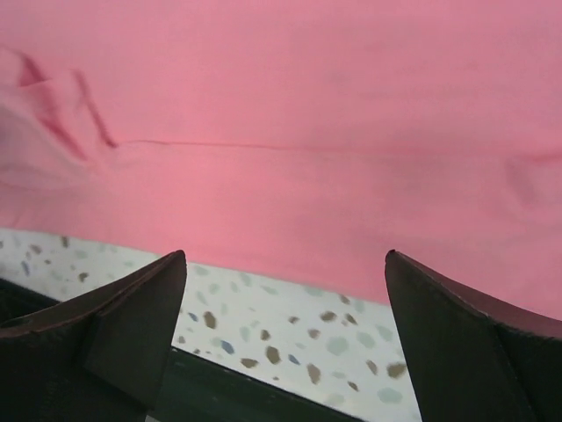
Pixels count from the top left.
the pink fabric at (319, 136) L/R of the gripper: right
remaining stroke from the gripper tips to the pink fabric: 11.8 cm
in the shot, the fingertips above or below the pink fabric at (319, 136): below
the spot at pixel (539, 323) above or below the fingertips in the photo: below
